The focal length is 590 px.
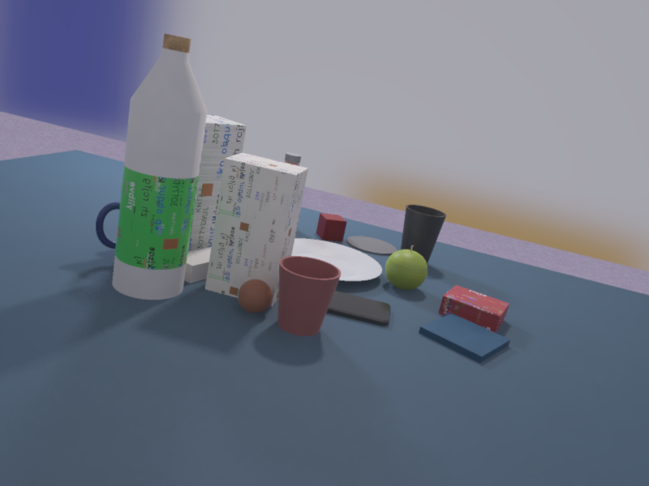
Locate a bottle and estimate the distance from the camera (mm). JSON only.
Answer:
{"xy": [160, 177], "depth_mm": 679}

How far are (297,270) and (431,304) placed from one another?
25.8 centimetres

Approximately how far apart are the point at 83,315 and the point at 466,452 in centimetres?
42.8

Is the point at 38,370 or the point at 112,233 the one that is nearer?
the point at 38,370

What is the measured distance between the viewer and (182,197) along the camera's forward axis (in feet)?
2.302

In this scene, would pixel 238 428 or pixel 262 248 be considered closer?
pixel 238 428

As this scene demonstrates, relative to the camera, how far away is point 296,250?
99.7 cm

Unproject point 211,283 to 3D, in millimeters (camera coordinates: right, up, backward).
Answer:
(-150, -53, -782)

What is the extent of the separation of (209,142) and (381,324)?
344mm

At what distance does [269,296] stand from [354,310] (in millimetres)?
128

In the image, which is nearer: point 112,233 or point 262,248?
point 262,248

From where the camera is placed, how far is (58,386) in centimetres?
52.2

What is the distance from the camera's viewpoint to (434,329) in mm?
786

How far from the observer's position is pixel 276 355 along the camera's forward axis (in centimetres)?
65.2

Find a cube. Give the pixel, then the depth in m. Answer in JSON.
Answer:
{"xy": [331, 227], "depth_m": 1.109}

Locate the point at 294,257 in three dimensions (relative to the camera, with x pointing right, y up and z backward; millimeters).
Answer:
(-38, -18, -738)

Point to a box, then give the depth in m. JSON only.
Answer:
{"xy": [254, 222], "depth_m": 0.748}

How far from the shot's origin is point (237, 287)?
77.5 cm

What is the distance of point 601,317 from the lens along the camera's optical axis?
1.003 metres

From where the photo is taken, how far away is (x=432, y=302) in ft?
2.984
